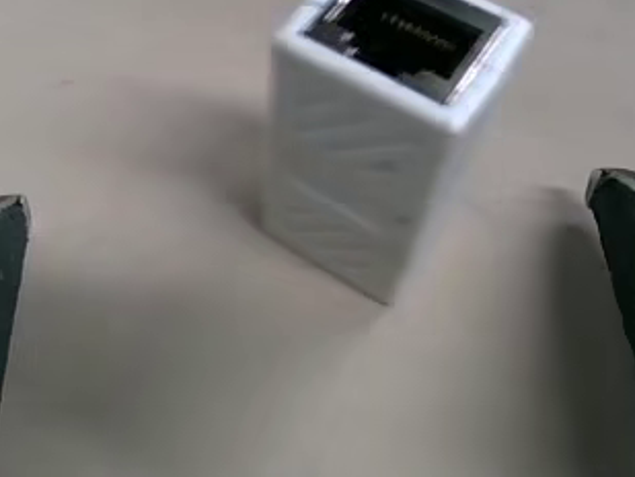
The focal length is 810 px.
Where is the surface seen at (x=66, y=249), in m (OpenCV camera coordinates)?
(-0.032, 0.001, 0.102)

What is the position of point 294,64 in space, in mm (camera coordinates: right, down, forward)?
(-2, -18, 82)

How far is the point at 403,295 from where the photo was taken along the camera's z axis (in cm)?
10.4

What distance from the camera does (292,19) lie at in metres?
0.08

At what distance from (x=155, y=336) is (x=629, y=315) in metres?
0.06

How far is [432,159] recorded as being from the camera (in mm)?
81

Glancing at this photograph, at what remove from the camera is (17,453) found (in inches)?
3.52

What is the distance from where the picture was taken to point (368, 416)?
0.315 feet

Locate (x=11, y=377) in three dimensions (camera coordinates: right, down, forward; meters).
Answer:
(-0.036, 0.016, 0.094)

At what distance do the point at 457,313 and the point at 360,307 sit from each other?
0.01m

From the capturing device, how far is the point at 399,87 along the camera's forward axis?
7.9 cm

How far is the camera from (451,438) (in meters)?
0.10

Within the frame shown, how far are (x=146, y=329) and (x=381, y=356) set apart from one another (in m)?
0.03

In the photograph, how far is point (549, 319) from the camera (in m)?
0.10

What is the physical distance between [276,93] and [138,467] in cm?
4.4

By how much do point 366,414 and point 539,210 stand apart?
0.119 ft

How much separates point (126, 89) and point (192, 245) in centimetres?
2.6

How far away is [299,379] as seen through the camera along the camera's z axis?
97 millimetres
